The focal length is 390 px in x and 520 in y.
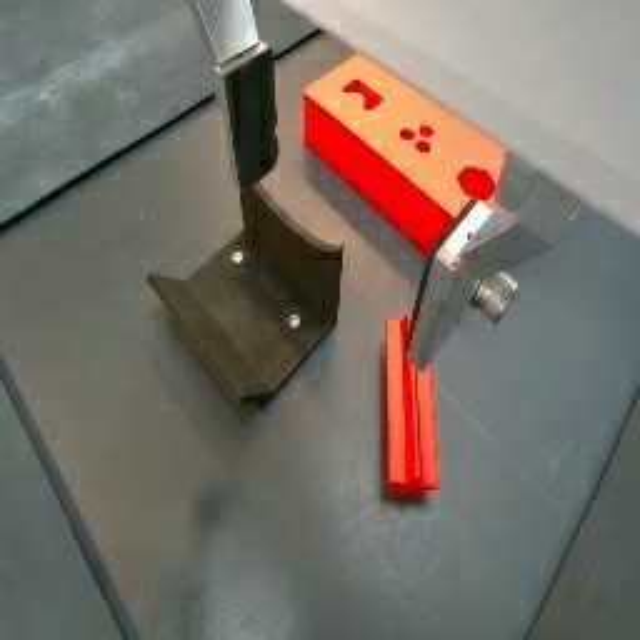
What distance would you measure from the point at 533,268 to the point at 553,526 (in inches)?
7.26

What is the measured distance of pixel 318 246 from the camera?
0.298 metres

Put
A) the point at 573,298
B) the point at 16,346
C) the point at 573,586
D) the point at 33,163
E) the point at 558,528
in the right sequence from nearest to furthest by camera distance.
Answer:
the point at 573,586 < the point at 558,528 < the point at 16,346 < the point at 573,298 < the point at 33,163

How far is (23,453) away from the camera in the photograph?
10.82 inches

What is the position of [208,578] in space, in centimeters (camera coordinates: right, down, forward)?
(-6.9, 12.8, 25.5)

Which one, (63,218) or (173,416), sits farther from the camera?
(63,218)

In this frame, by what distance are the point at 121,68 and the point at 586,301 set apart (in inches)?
20.21

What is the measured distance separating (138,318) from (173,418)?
0.277 feet

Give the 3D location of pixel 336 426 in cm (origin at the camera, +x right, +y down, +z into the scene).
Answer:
(1.8, 6.2, 30.3)

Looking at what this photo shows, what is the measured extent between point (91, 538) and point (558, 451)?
344mm

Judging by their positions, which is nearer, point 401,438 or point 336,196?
point 401,438

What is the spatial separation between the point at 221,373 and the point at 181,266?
0.420 feet

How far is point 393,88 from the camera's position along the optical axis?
0.417 meters

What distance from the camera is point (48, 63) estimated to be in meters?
0.400

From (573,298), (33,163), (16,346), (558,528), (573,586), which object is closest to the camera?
(573,586)

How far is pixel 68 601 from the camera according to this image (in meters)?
0.229

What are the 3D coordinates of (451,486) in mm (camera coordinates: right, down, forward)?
(101, 91, 284)

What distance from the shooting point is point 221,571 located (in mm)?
257

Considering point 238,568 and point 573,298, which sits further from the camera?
point 573,298

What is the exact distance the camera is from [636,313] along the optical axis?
353 millimetres

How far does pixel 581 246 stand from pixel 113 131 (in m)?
0.503

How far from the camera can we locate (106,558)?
10.21 inches

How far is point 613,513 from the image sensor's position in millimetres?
258
